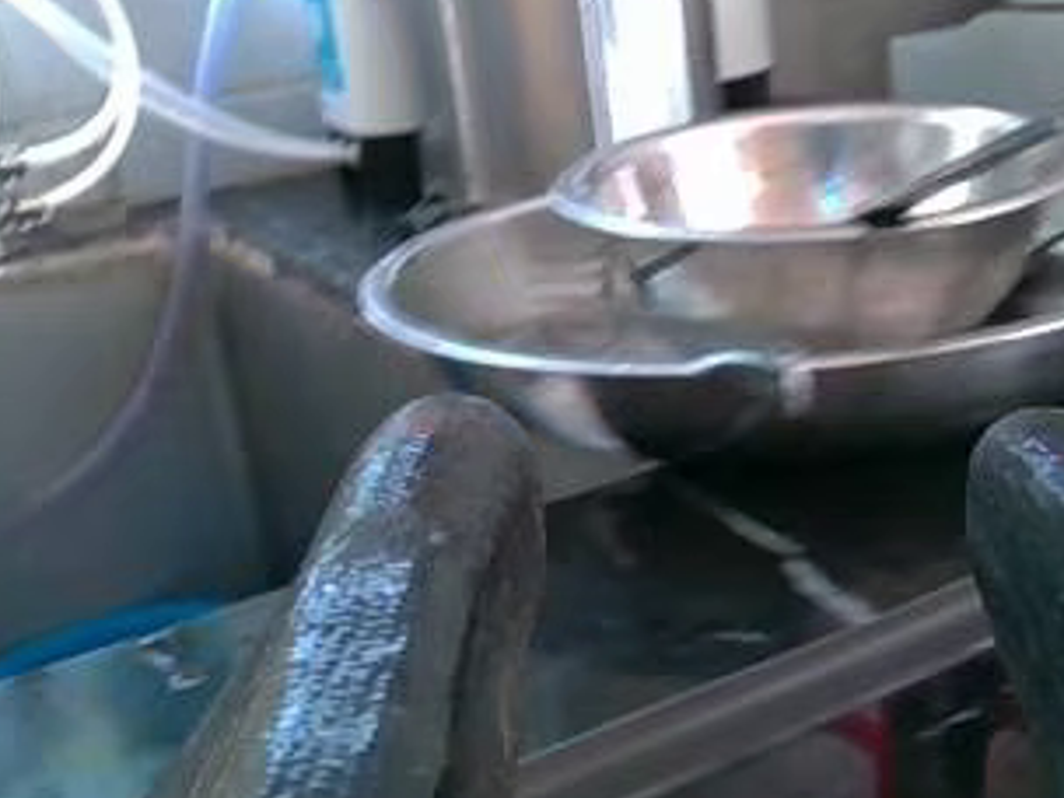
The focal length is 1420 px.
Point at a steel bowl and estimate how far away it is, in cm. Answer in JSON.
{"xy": [747, 194], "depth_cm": 36.7}
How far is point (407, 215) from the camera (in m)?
0.558
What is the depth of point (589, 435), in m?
0.283
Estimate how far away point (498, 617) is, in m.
0.077
